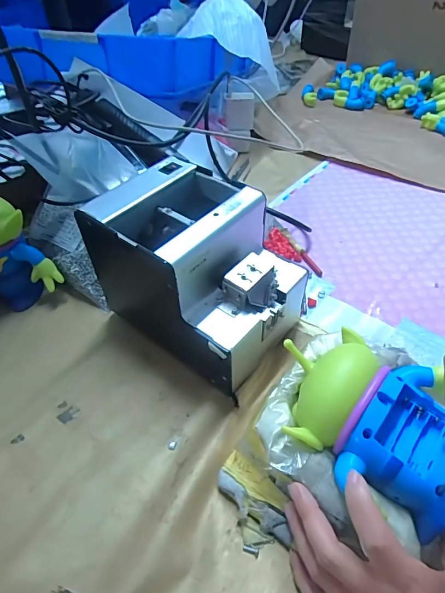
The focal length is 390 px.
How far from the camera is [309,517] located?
25.1cm

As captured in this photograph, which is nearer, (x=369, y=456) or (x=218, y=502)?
(x=369, y=456)

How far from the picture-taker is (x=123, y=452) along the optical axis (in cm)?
34.3

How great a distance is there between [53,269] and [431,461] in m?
0.429

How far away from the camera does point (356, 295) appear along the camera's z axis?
0.457 meters

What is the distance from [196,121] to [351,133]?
33.1cm

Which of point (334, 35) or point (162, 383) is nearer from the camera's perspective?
point (162, 383)

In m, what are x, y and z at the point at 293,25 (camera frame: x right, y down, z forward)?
(0.234, -0.890, 1.269)

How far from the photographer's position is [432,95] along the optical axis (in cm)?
80.8

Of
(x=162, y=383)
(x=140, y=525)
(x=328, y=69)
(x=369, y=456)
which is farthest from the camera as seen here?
(x=328, y=69)

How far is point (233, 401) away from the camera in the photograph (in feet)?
1.198

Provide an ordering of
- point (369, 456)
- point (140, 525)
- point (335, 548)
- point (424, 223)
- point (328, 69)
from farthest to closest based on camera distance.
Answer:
point (328, 69) → point (424, 223) → point (140, 525) → point (369, 456) → point (335, 548)

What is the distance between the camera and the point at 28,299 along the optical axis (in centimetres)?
48.3

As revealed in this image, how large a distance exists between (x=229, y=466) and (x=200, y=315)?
0.421 ft

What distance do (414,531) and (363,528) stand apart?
0.064 m

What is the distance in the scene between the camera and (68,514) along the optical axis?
0.310m

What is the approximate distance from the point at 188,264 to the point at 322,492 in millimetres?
192

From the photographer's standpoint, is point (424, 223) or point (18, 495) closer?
point (18, 495)

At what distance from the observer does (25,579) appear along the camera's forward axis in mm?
283

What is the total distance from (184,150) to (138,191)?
0.789ft

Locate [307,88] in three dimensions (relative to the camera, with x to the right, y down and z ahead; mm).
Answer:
(196, -480, 890)

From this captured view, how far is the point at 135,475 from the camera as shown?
0.327 metres

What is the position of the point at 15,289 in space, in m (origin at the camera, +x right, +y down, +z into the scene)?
(-0.254, -0.009, 0.473)
